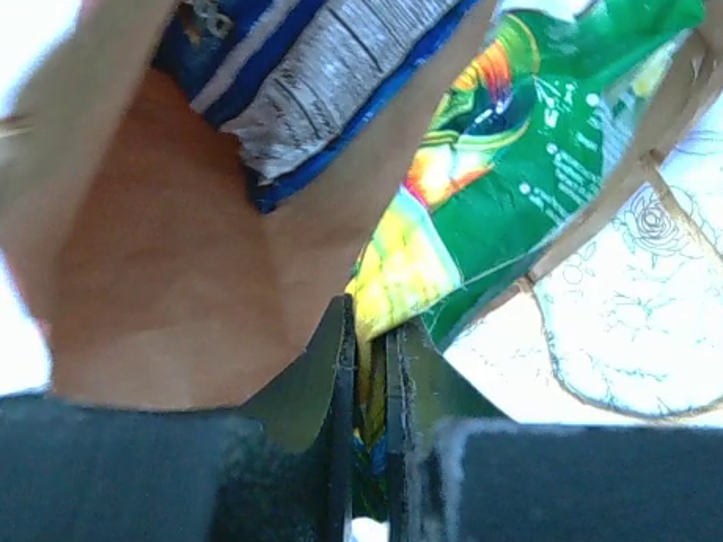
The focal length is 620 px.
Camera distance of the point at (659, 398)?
About 22.8cm.

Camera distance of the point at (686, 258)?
About 22.1cm.

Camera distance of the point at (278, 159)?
About 36.6cm.

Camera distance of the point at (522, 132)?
About 12.5cm.

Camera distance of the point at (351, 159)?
About 35.7cm.

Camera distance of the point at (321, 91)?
About 35.3cm.

